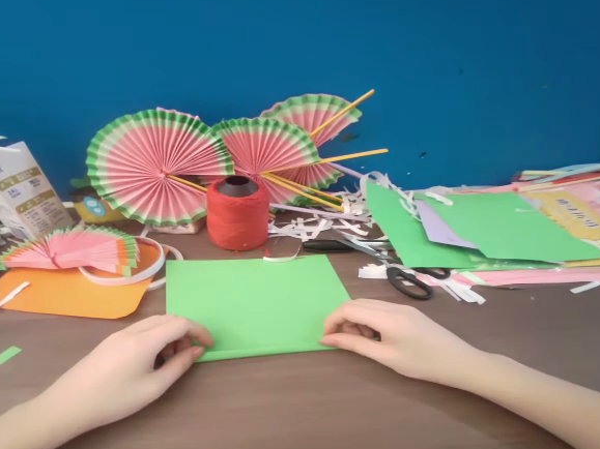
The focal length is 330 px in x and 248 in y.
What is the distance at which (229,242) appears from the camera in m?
0.35

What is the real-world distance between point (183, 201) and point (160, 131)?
0.09 metres

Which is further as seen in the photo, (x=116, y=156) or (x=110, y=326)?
(x=116, y=156)

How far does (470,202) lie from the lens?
1.627ft

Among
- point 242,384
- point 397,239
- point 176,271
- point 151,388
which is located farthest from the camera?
point 397,239

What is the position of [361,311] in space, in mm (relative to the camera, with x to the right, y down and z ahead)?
(48, 90, 252)

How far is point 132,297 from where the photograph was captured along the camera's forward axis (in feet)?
0.91

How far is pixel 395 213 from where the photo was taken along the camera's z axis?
0.45 metres

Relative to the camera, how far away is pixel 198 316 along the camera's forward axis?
0.27m

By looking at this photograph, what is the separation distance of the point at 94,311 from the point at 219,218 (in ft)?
0.54

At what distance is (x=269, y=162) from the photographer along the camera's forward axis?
38.3 centimetres

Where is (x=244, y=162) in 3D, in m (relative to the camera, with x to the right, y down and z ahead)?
(-0.062, -0.087, 0.374)

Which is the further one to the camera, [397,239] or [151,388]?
[397,239]

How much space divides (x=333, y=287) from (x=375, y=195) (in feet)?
0.64

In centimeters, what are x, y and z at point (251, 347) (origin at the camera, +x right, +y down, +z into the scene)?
(-3.8, 13.3, 24.8)

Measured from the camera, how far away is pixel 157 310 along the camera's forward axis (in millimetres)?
274

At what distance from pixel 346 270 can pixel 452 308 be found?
110 millimetres

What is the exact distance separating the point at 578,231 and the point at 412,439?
39.8 centimetres

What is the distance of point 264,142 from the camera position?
0.36m

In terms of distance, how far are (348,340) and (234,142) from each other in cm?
27.7

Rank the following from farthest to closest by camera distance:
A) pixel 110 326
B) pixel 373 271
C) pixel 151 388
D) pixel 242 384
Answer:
pixel 373 271 > pixel 110 326 > pixel 242 384 > pixel 151 388

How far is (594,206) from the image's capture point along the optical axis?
50.8cm

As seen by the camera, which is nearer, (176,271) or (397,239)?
(176,271)
